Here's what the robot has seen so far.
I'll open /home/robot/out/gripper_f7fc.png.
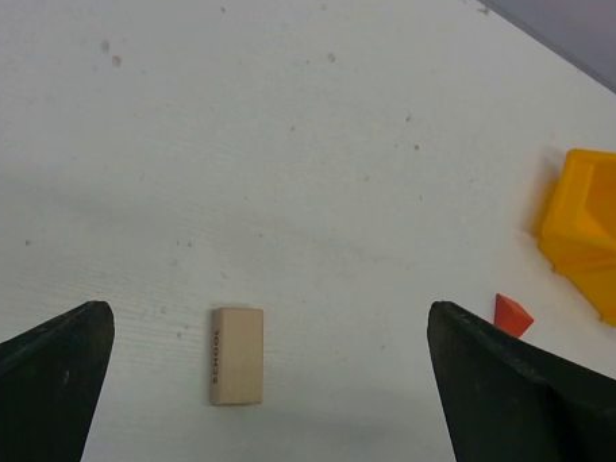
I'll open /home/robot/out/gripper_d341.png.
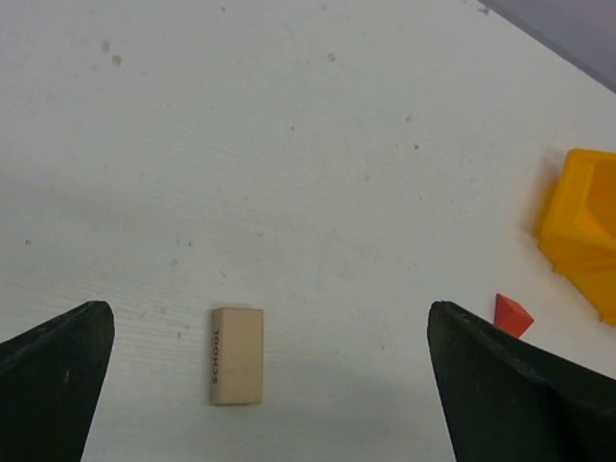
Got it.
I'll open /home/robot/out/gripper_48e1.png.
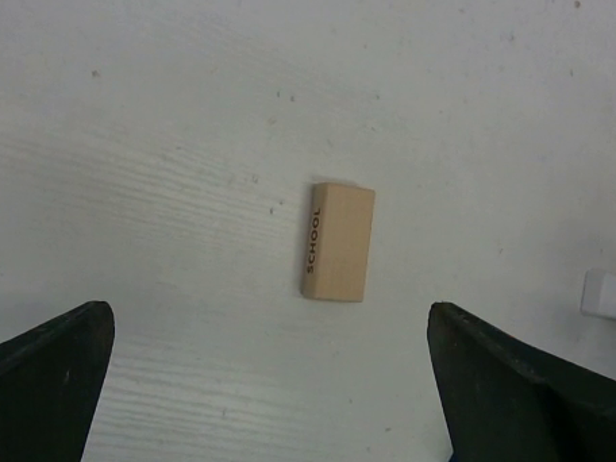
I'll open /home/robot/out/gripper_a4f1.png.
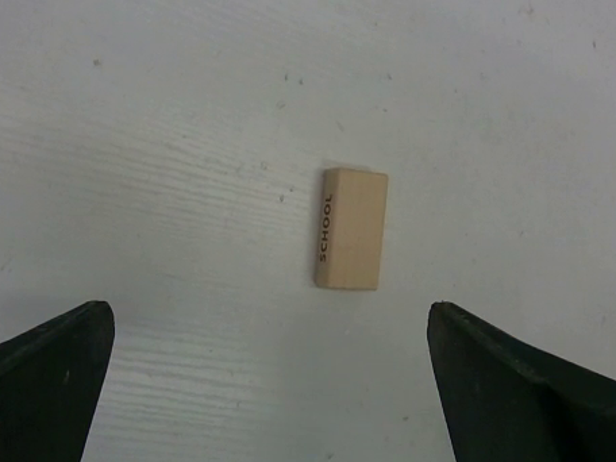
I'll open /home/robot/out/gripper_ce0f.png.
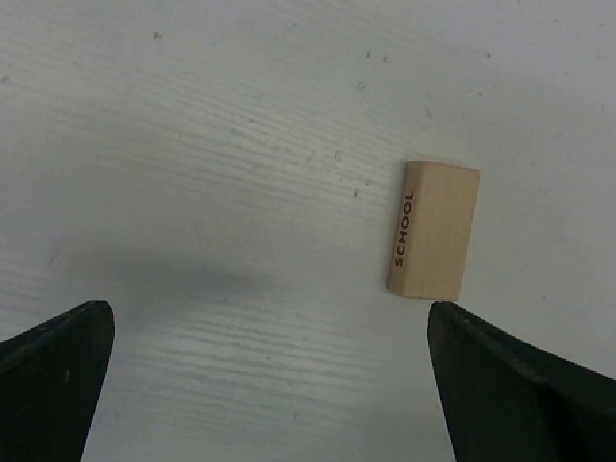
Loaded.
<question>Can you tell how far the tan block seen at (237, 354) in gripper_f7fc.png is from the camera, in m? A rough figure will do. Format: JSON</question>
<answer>{"value_m": 0.32}</answer>
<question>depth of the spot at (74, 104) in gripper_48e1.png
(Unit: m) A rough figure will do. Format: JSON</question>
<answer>{"value_m": 0.22}</answer>
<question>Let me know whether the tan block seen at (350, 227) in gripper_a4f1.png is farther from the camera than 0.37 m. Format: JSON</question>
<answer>{"value": false}</answer>
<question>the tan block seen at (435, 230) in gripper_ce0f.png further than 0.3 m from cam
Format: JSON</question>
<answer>{"value": false}</answer>
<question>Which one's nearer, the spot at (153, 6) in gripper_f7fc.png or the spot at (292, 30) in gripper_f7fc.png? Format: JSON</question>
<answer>{"value": "spot at (153, 6) in gripper_f7fc.png"}</answer>
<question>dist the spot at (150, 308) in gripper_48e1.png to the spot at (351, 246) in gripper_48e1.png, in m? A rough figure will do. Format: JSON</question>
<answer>{"value_m": 0.10}</answer>
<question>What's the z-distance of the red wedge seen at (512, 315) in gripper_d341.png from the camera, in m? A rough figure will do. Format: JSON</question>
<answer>{"value_m": 0.48}</answer>
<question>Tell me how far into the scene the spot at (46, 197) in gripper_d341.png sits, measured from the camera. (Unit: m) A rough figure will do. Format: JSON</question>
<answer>{"value_m": 0.30}</answer>
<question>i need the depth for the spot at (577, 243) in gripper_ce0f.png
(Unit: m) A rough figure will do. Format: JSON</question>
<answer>{"value_m": 0.27}</answer>
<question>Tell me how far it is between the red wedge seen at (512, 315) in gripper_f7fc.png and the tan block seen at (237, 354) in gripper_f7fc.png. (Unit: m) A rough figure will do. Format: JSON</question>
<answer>{"value_m": 0.27}</answer>
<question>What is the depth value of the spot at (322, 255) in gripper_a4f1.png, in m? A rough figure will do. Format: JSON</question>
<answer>{"value_m": 0.26}</answer>
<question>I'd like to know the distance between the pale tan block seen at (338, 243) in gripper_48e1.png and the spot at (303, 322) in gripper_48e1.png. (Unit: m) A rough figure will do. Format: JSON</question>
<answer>{"value_m": 0.04}</answer>
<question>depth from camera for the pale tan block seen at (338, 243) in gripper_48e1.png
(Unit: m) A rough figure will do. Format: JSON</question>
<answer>{"value_m": 0.27}</answer>
